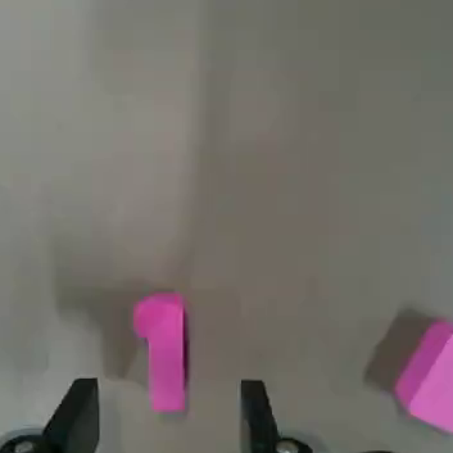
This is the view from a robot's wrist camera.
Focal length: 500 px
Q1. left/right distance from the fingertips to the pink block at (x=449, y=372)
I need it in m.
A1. right 0.093 m

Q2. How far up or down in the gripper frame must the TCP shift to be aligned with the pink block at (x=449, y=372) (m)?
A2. up 0.005 m

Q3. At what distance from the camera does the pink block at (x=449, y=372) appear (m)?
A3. 0.166 m

